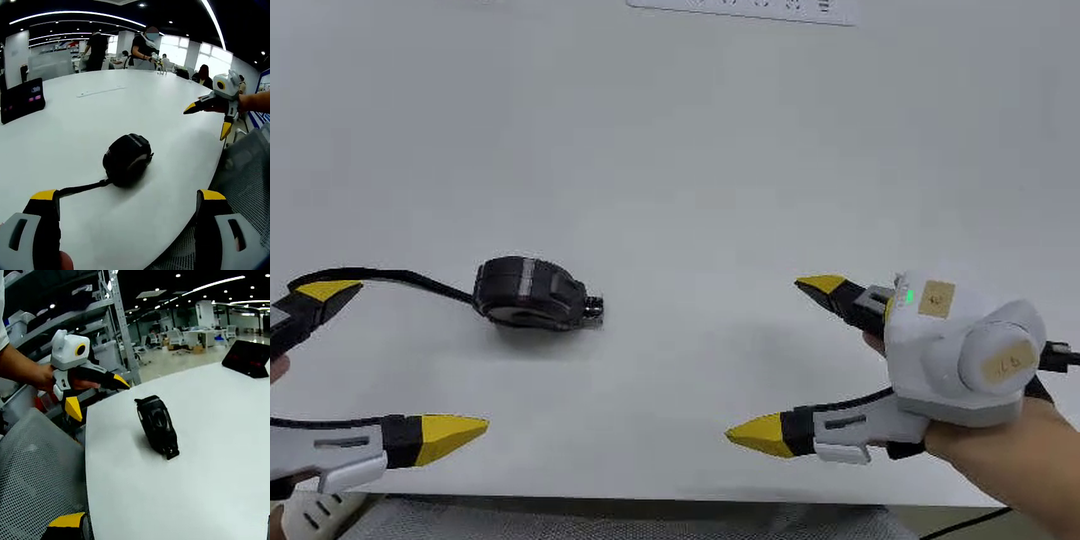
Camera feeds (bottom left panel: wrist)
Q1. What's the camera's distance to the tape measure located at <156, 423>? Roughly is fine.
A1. approx. 27 cm

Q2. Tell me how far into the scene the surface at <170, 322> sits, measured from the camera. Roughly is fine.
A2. approx. 568 cm

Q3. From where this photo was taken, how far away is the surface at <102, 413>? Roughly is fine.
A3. approx. 53 cm

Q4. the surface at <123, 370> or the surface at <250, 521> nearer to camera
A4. the surface at <250, 521>

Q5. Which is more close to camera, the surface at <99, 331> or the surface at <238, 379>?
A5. the surface at <238, 379>

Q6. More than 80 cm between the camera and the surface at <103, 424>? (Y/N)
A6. N

